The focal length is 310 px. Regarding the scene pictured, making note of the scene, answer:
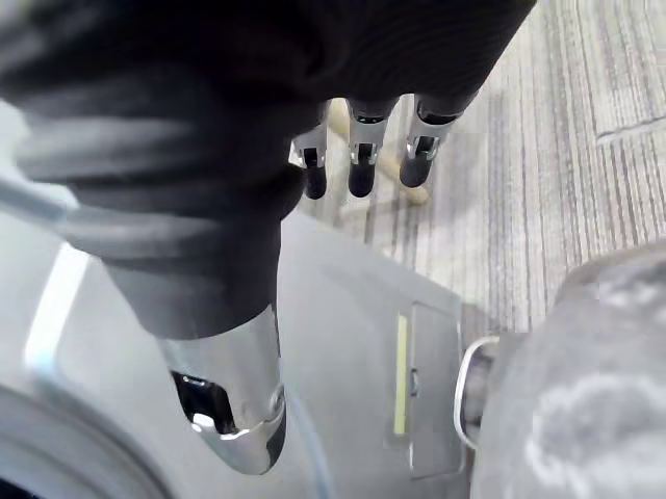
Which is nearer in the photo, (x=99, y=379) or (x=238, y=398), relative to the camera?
(x=238, y=398)

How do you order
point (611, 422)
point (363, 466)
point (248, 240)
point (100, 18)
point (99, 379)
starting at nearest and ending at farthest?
point (100, 18) < point (248, 240) < point (611, 422) < point (99, 379) < point (363, 466)

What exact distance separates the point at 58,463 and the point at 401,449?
238 mm

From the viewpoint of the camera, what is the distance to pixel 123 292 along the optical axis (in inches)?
2.50

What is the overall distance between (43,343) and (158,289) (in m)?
0.122

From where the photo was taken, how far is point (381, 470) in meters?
0.251

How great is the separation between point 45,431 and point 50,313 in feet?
0.165

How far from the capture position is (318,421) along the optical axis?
0.737 ft

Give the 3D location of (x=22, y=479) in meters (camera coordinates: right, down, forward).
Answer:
(-0.124, 0.090, 0.124)

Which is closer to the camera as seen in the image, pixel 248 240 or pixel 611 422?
pixel 248 240

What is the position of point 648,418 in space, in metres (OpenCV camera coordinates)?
(0.117, 0.057, 0.111)

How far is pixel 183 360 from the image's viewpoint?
0.070m

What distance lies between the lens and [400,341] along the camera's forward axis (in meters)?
0.296

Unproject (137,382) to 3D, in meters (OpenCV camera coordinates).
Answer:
(-0.094, 0.061, 0.157)

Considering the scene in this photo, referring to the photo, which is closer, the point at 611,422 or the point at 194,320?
the point at 194,320

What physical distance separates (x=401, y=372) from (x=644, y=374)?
188 mm

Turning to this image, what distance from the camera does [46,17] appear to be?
1.46 inches

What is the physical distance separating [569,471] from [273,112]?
0.168 meters

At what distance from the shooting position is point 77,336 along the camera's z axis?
0.473 feet

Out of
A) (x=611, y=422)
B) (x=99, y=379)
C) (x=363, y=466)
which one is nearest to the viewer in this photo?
(x=611, y=422)

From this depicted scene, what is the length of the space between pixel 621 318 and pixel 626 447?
0.052m

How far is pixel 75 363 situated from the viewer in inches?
5.59

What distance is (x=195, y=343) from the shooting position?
67 millimetres
